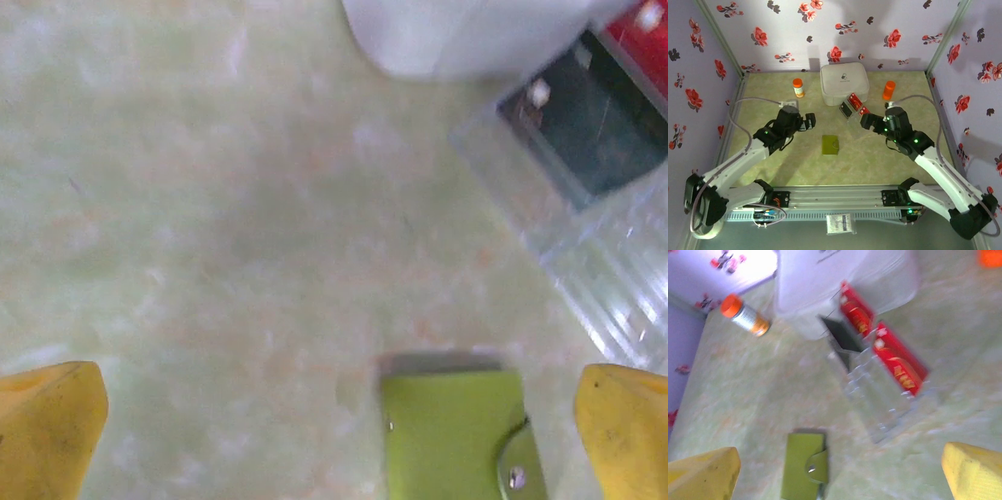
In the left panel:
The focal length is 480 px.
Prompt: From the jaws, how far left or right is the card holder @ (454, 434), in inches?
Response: 2.3 in right or so.

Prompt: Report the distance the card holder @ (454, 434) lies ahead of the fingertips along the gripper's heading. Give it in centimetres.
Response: Still 8.8 cm.

